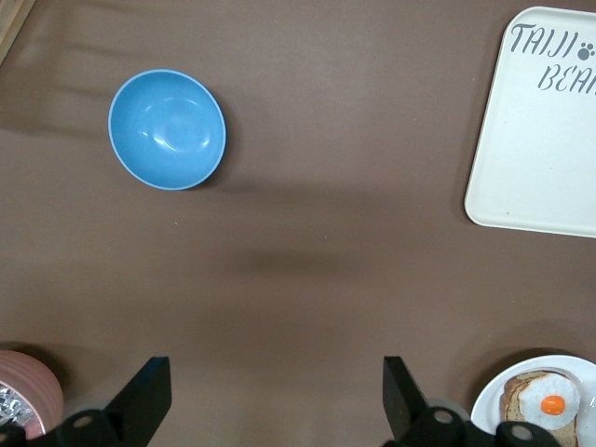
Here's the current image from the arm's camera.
Which sits further from the lens, point 487,225 or point 369,29? point 487,225
Tell me which of point 460,359 and point 413,155 sits nearer to the lens. point 413,155
Which of the two, point 91,32 or point 399,348, is further from the camera? point 399,348
Is point 19,223 more than 25cm from where the picture was taken? Yes or no? yes
